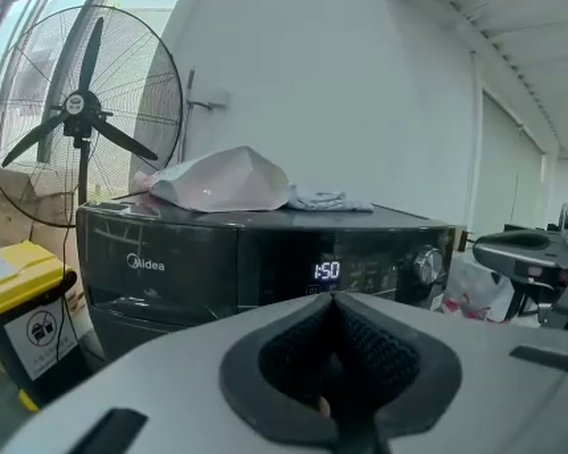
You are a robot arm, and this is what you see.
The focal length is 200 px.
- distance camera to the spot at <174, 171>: 21.7 cm.
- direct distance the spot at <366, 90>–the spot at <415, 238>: 102.7 cm.
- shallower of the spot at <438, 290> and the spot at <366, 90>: The spot at <438, 290>.
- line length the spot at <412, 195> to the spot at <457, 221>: 67.8 cm.
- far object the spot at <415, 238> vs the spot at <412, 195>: The spot at <412, 195>.
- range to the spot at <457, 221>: 130.5 cm.
